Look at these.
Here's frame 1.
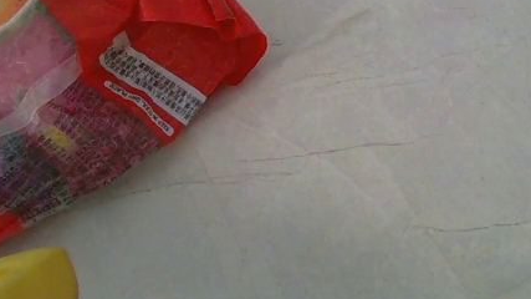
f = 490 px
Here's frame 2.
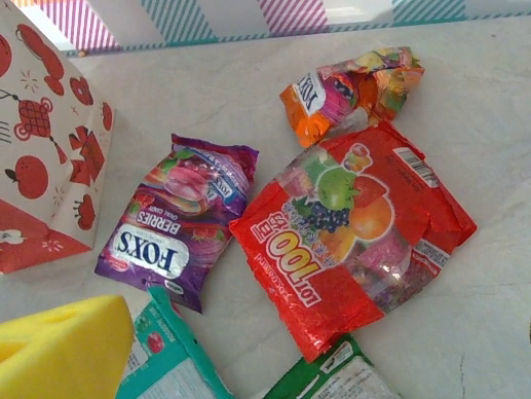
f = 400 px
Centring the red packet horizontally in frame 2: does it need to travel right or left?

left

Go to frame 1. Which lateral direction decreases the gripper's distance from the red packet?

left

